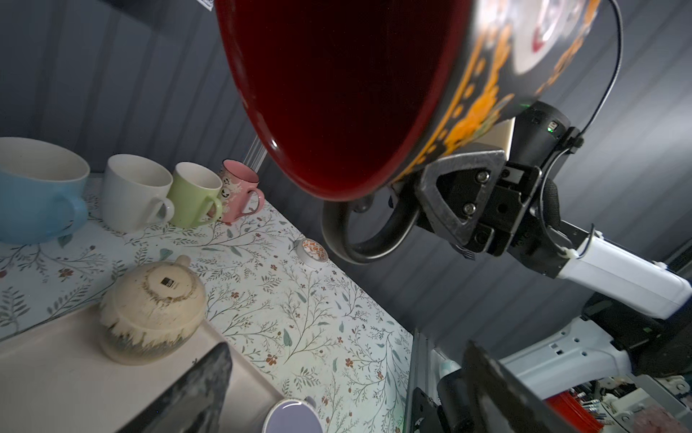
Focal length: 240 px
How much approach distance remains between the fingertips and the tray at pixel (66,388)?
77 mm
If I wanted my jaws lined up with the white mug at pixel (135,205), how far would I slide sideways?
325 mm left
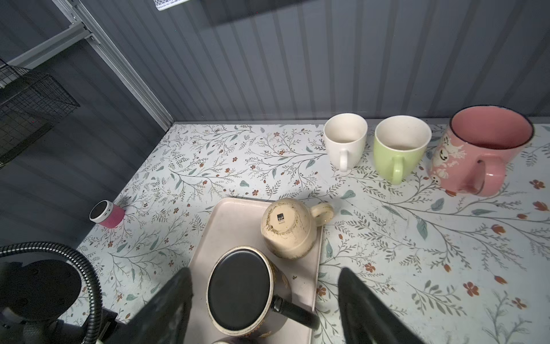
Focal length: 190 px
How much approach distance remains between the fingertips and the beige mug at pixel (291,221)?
184 mm
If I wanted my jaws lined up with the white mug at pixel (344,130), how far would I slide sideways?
168 mm right
